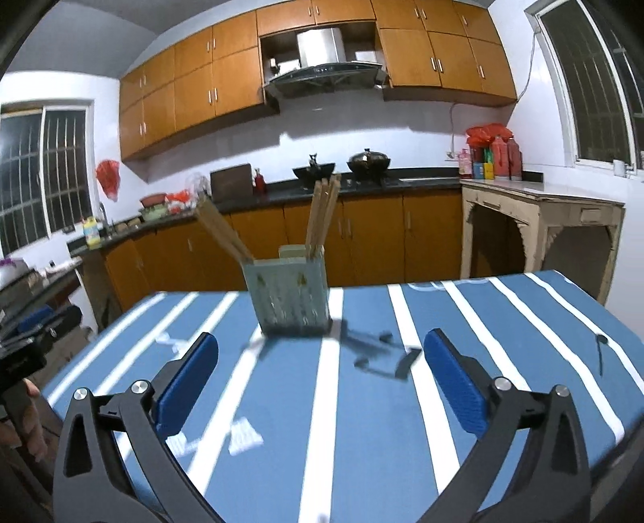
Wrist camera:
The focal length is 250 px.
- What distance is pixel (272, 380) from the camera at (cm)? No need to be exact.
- 33 centimetres
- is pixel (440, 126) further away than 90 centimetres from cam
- yes
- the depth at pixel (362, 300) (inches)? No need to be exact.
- 20 inches
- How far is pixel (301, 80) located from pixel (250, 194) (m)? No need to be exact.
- 1.06 metres
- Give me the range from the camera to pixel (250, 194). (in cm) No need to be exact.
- 207 centimetres
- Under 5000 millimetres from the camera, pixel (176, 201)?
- yes
